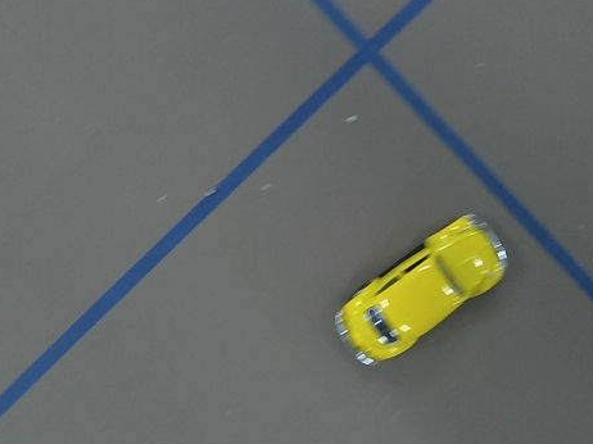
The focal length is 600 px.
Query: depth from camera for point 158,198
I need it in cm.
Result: 40.2 centimeters.
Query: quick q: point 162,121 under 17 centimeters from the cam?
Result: No.
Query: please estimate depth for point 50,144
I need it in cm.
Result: 40.5 centimeters.
